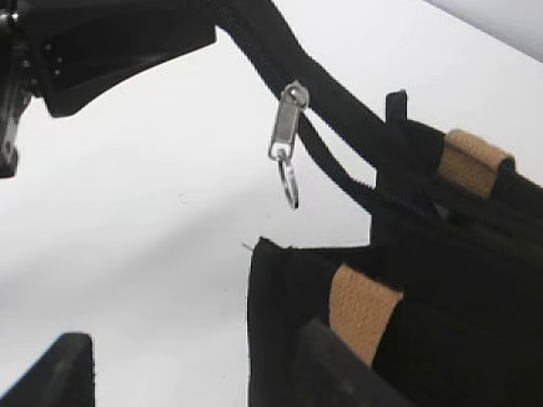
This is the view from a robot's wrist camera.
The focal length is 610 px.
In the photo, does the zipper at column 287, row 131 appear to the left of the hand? nope
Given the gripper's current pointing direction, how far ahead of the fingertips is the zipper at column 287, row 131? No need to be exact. 0.14 meters
